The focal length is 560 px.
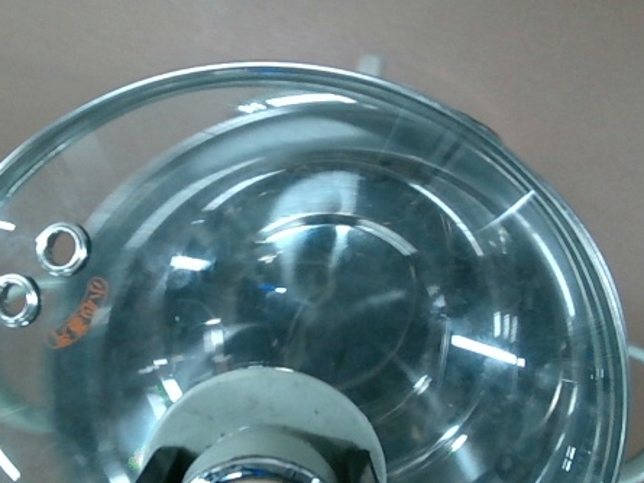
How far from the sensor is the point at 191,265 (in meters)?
0.238

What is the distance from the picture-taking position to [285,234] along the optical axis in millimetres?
254

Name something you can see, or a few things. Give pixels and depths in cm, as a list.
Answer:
- lid [466,246]: 23.4 cm

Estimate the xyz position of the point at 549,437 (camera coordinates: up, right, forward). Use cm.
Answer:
(-7.4, 8.6, 21.2)

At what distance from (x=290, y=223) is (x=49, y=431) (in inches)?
5.11

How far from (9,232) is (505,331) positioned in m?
0.188

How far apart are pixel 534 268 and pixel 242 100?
0.395 feet

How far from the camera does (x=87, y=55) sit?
32.4cm

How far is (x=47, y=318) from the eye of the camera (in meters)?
0.201

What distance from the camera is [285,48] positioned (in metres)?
0.329

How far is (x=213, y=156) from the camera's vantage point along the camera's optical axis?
201mm

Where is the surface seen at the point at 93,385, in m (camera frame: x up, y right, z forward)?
(-0.060, -0.095, 0.226)

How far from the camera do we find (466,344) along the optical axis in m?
0.247

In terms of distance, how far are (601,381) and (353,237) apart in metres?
0.115

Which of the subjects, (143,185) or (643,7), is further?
(643,7)

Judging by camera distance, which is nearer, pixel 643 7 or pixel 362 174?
pixel 362 174

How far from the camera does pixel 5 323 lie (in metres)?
0.188

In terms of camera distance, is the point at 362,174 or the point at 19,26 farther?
the point at 19,26
